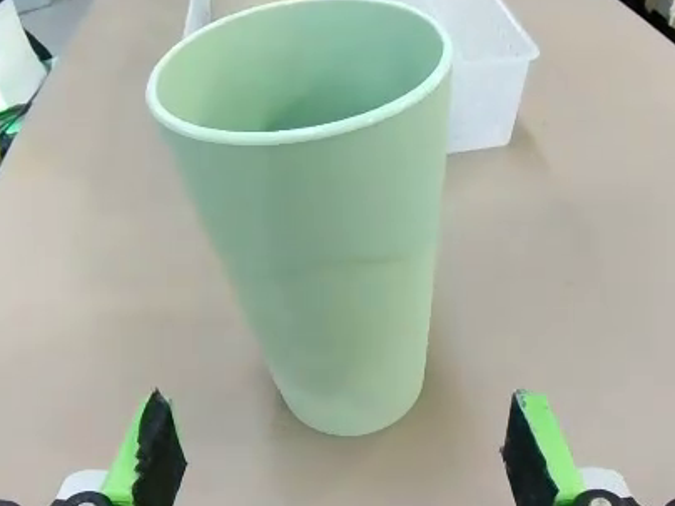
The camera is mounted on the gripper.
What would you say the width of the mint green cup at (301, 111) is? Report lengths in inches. 2.7 in
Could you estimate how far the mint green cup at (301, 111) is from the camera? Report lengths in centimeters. 20.5 cm
